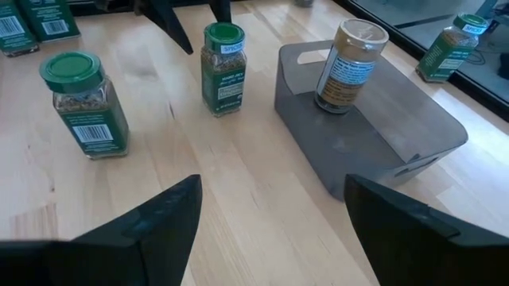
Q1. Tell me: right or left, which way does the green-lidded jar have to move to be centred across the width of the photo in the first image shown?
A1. right

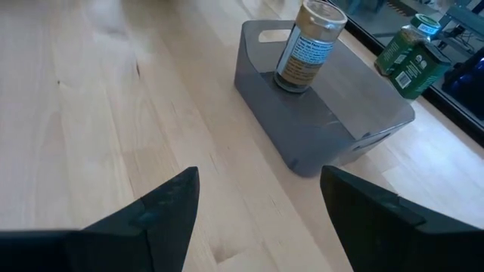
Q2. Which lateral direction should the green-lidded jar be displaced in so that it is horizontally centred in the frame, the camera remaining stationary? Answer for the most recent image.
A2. left

